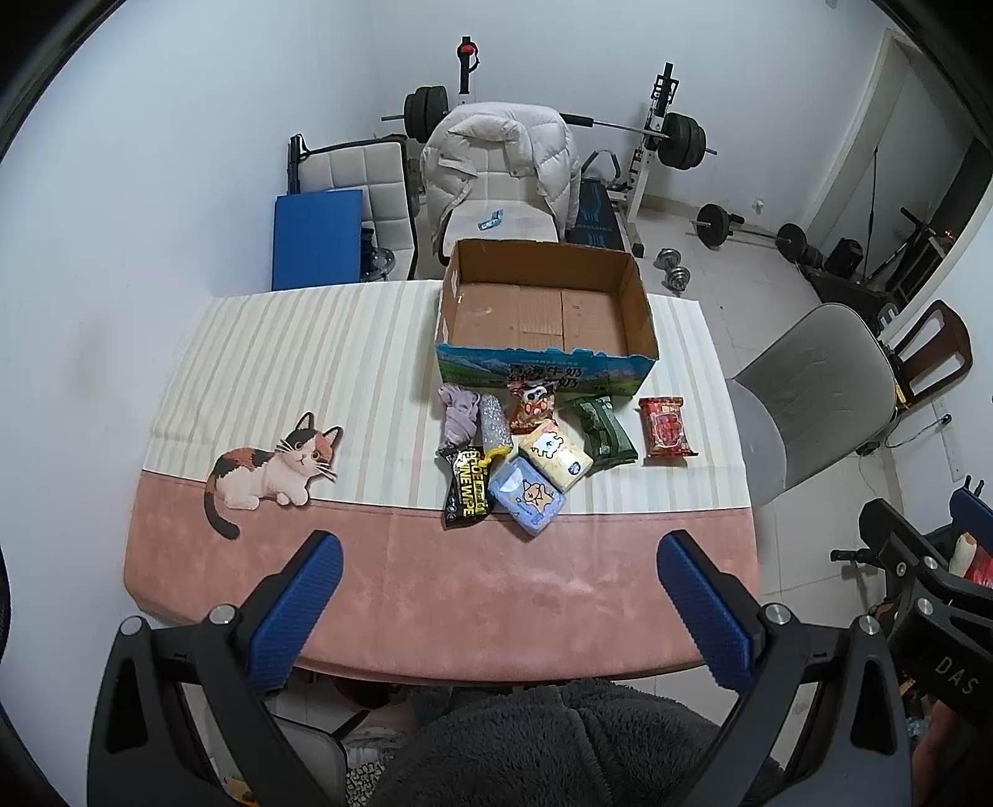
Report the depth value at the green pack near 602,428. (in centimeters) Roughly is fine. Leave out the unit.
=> 54
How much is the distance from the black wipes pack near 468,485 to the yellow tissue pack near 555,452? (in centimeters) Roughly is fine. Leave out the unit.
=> 13
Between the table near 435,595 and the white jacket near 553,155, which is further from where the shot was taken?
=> white jacket
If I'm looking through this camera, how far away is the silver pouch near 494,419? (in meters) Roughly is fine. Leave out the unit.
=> 0.54
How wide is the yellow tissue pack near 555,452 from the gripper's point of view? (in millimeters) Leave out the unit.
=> 60
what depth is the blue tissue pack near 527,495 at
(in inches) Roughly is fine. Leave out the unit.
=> 20
